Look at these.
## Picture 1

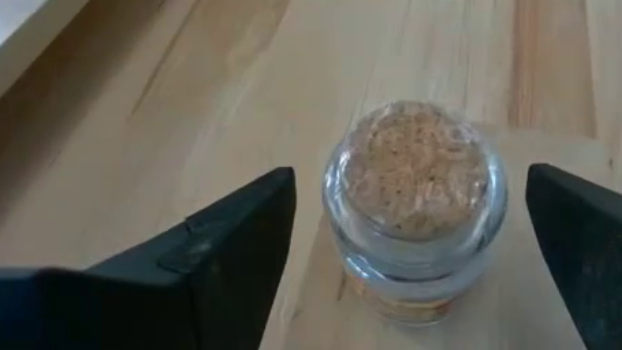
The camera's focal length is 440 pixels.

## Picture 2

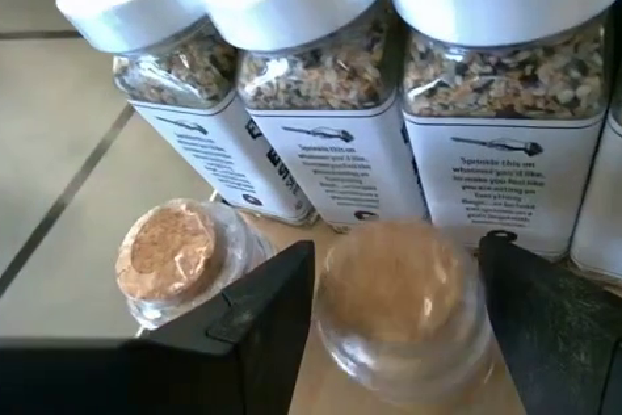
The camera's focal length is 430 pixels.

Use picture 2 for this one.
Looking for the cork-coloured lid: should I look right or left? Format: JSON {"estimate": "left"}
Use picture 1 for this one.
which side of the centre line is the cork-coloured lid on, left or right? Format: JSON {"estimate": "right"}
